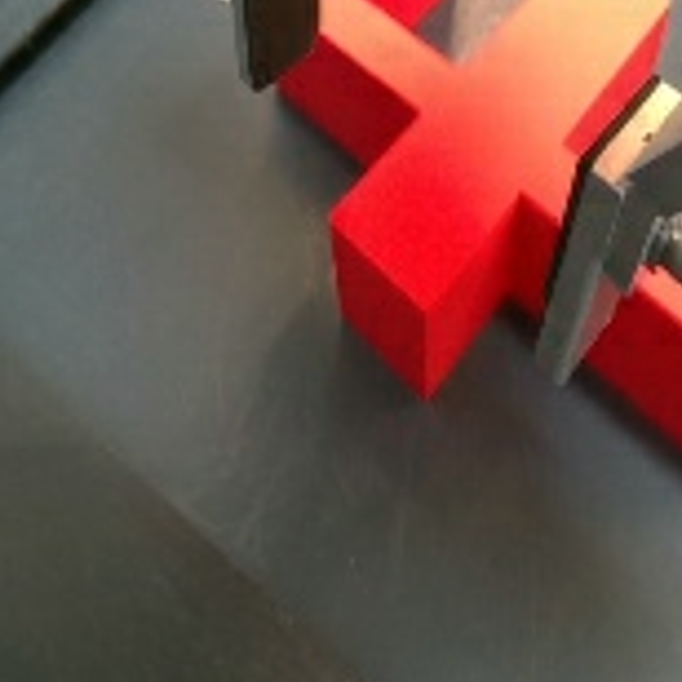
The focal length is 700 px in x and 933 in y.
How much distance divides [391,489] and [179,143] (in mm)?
108

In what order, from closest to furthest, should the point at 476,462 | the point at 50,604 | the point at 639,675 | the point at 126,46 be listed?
the point at 50,604 < the point at 639,675 < the point at 476,462 < the point at 126,46

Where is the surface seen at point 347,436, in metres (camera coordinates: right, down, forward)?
(0.002, 0.017, 0.169)

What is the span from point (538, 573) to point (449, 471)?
1.02 inches

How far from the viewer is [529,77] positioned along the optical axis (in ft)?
0.562

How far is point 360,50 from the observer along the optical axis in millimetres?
181

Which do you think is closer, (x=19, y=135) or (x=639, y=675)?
(x=639, y=675)

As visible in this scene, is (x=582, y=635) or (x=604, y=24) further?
(x=604, y=24)

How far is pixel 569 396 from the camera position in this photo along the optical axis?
16.7 cm

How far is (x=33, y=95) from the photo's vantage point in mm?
230

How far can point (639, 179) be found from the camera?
0.319ft

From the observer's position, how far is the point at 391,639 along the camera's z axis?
148 mm

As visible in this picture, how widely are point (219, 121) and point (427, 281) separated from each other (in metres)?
0.098

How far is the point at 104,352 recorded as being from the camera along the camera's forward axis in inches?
7.29

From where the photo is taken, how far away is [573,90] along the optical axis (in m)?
0.168

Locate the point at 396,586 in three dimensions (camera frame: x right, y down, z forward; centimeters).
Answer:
(1.2, 4.0, 15.2)

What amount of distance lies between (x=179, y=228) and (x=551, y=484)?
0.377ft

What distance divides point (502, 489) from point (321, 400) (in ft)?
0.153

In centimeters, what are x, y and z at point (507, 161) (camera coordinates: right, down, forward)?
(3.9, -3.2, 16.1)

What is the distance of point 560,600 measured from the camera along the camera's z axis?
14.8 cm

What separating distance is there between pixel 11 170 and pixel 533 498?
0.563ft

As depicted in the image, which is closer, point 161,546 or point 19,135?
point 161,546

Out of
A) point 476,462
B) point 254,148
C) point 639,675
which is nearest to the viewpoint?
point 639,675
